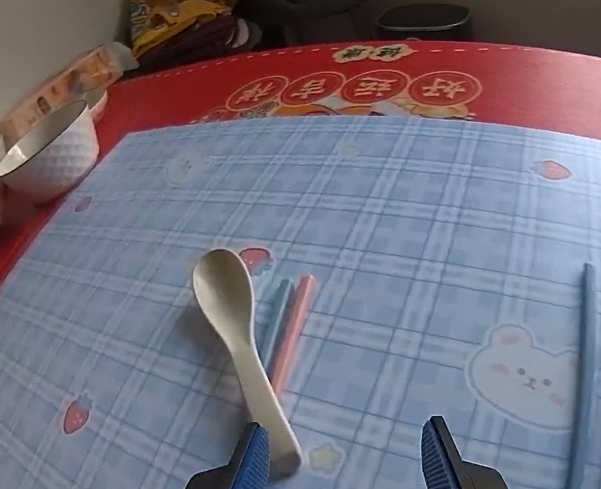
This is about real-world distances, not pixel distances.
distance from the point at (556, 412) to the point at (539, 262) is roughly 9 cm
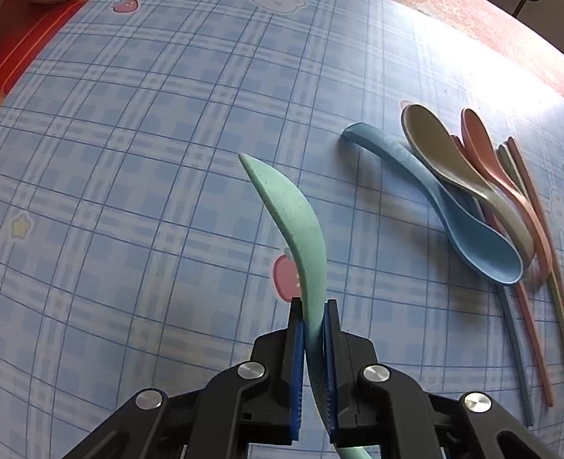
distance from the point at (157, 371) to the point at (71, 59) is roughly 23 cm
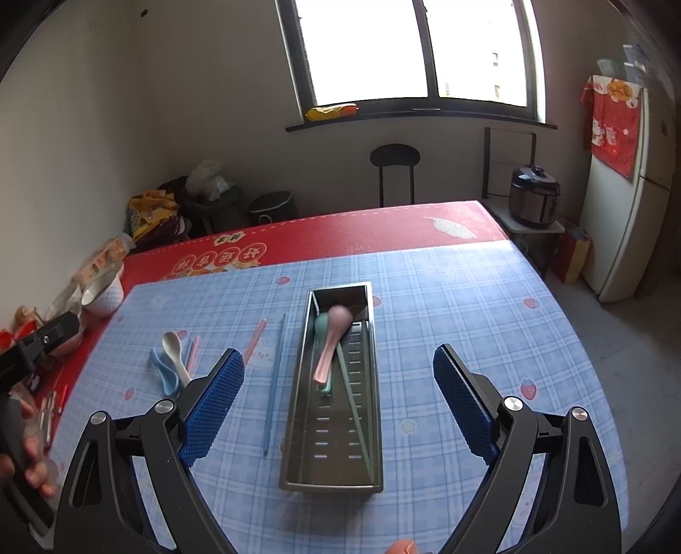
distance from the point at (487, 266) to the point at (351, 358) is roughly 30 cm
